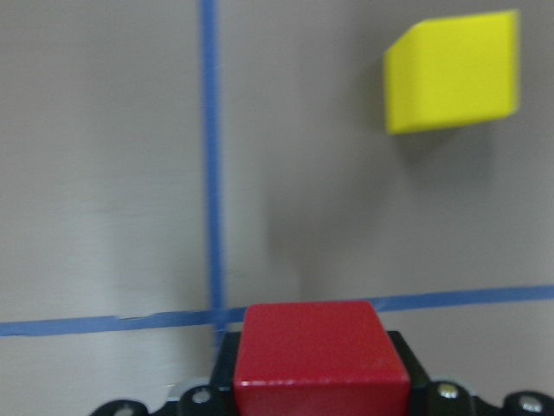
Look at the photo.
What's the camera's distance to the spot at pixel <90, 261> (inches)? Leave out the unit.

9.4

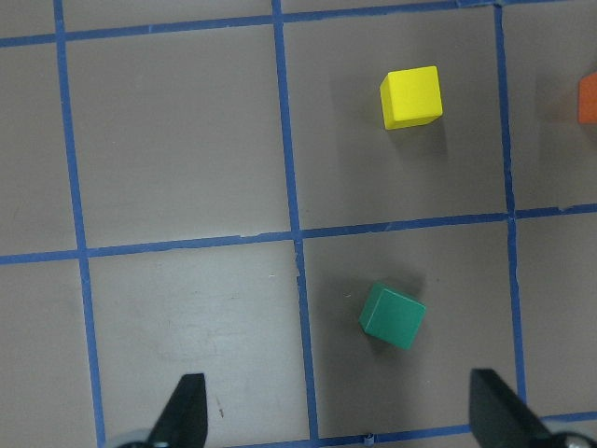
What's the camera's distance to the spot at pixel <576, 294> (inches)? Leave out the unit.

19.3

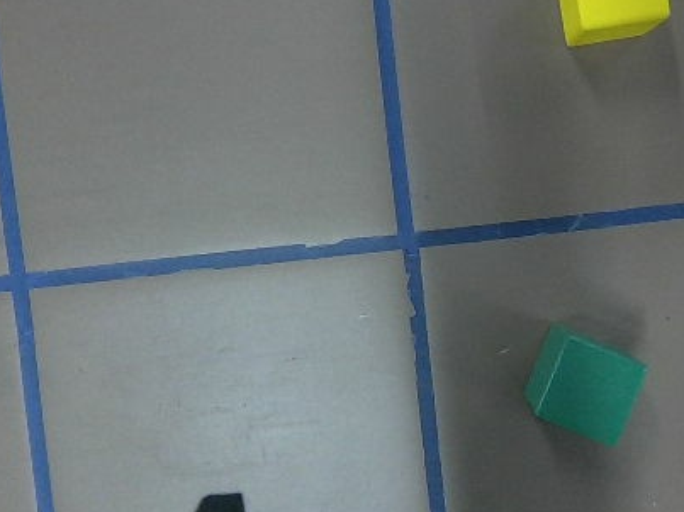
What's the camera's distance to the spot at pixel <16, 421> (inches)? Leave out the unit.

20.0

